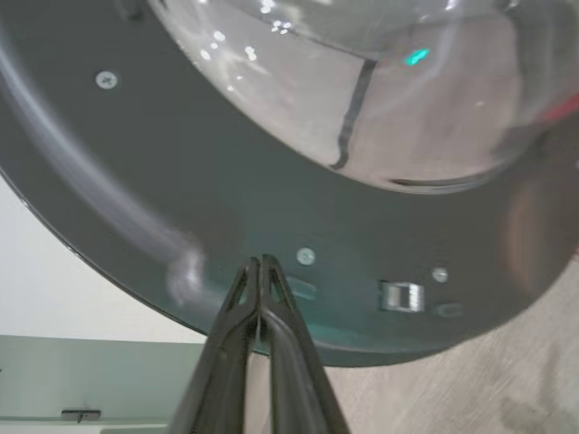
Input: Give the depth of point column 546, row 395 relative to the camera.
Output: The camera is separated from point column 546, row 395 by 46.6 centimeters.
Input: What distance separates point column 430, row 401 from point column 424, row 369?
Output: Point column 430, row 401 and point column 424, row 369 are 6.0 centimeters apart.
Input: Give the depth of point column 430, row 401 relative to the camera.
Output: From the viewpoint of this photo, point column 430, row 401 is 63.1 centimeters away.
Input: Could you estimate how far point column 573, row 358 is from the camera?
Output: In camera coordinates, point column 573, row 358 has a depth of 44.6 centimeters.
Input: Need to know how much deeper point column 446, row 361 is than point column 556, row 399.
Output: The additional distance from the camera to point column 446, row 361, beyond point column 556, row 399, is 16.6 centimeters.
